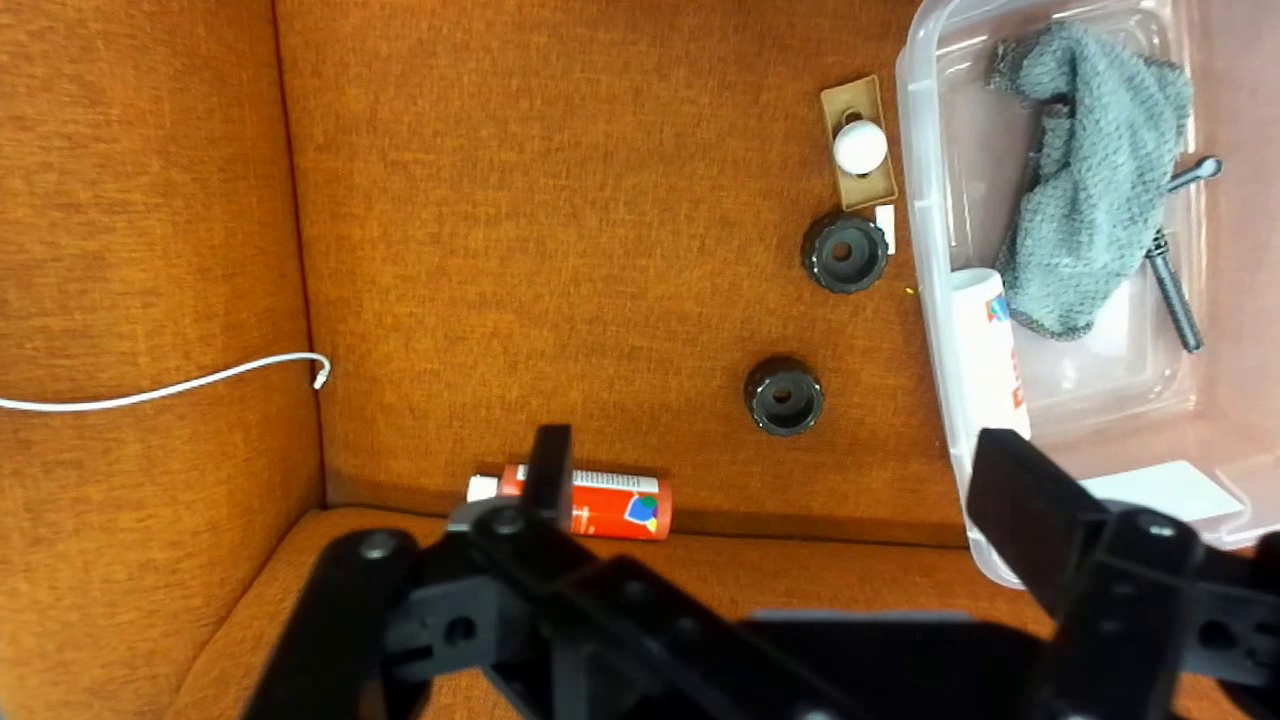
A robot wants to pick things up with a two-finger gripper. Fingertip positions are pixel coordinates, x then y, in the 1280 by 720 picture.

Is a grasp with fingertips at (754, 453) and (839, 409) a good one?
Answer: No

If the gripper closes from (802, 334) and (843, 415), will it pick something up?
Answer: No

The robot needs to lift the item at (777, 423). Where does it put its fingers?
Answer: [[737, 414], [829, 374]]

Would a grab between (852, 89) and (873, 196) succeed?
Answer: Yes

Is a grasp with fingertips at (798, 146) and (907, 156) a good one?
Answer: Yes

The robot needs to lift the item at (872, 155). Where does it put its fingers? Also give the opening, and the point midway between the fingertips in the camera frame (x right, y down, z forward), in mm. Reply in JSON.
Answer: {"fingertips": [[843, 184], [865, 105]], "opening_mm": 57, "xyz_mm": [159, -160, 541]}

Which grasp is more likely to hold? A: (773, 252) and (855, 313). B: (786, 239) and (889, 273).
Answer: B

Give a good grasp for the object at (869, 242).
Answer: [[806, 291], [875, 207]]

